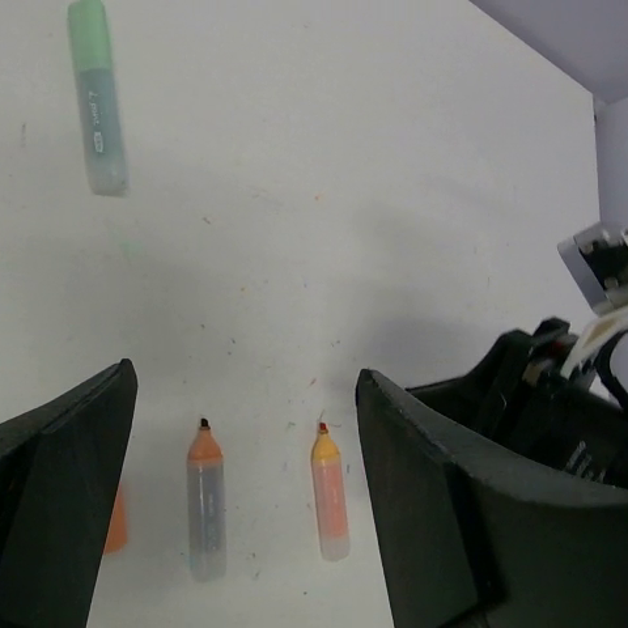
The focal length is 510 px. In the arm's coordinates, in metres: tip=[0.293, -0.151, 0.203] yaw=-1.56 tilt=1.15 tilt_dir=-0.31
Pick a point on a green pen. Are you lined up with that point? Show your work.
Green pen: at (80, 26)
Where the gripper would land if lowered straight down: (73, 389)
Gap right in the picture ≈ -0.018 m
Gap up in the picture ≈ 0.224 m
Picture right, in the arm's axes = (cos(yaw), sin(yaw)) = (cos(-1.56), sin(-1.56)) = (0.011, -1.000)
Picture up, in the arm's axes = (-sin(yaw), cos(yaw)) = (1.000, 0.011)
Move = gap right × picture right + gap up × picture up = -0.018 × (0.011, -1.000) + 0.224 × (1.000, 0.011) = (0.224, 0.020) m
Goal = tip + move = (0.293, -0.151) + (0.224, 0.020) = (0.517, -0.131) m
Length of the move = √(0.224² + 0.020²) = 0.225 m
Lined up (within 0.02 m)? 0.225 ≥ 0.02, so no
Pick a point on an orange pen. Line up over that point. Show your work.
Orange pen: at (330, 504)
Where the gripper would land if lowered straight down: (73, 389)
Gap right in the picture ≈ 0.191 m
Gap up in the picture ≈ -0.082 m
Picture right, in the arm's axes = (cos(yaw), sin(yaw)) = (cos(-1.56), sin(-1.56)) = (0.011, -1.000)
Picture up, in the arm's axes = (-sin(yaw), cos(yaw)) = (1.000, 0.011)
Move = gap right × picture right + gap up × picture up = 0.191 × (0.011, -1.000) + (-0.082) × (1.000, 0.011) = (-0.080, -0.192) m
Goal = tip + move = (0.293, -0.151) + (-0.080, -0.192) = (0.213, -0.343) m
Length of the move = √((-0.080)² + (-0.192)²) = 0.208 m
Lined up before the move (within 0.02 m)? 0.208 ≥ 0.02, so no
